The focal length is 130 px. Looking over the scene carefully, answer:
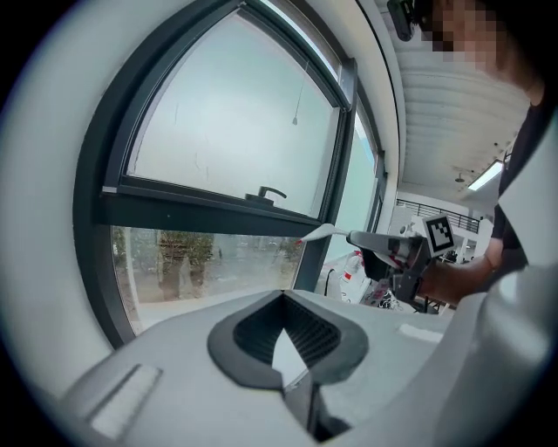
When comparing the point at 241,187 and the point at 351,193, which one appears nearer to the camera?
the point at 241,187

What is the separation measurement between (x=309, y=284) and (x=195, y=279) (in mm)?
646

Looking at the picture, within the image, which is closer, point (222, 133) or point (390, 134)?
point (222, 133)

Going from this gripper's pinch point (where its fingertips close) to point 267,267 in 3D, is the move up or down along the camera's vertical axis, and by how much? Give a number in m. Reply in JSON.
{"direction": "down", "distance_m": 0.170}

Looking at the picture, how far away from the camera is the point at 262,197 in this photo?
1.485ft

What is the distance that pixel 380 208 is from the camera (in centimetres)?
251.9

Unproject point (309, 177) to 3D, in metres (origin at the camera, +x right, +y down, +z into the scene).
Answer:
(0.155, -0.244, 0.666)

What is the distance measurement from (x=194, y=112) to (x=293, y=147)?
404 millimetres

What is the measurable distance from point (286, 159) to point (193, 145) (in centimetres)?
35.8

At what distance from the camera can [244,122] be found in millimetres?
363

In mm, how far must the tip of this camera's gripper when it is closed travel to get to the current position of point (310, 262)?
723

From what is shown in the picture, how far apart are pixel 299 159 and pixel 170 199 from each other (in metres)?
0.54

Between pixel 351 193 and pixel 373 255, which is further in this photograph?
pixel 351 193

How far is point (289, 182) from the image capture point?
57.1 cm

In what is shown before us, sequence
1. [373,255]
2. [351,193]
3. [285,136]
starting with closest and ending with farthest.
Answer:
[373,255], [285,136], [351,193]

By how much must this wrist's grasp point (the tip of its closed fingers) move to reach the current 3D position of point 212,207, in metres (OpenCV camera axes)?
(-0.183, -0.095, 0.203)

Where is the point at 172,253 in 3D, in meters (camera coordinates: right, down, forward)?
(-0.325, 0.090, 0.325)

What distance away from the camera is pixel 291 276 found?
83.4 centimetres

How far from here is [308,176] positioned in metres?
0.66

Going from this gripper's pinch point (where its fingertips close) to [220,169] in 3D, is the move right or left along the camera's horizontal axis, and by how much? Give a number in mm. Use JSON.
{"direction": "left", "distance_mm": 188}

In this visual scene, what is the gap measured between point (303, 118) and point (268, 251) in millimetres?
673

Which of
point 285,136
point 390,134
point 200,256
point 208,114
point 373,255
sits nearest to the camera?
point 373,255

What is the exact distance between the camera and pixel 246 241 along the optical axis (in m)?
0.52

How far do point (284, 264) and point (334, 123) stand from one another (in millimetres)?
922

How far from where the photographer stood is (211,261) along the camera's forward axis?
42.7 centimetres

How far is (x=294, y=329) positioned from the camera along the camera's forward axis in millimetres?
90

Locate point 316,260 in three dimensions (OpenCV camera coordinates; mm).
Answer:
(218, 223, 762)
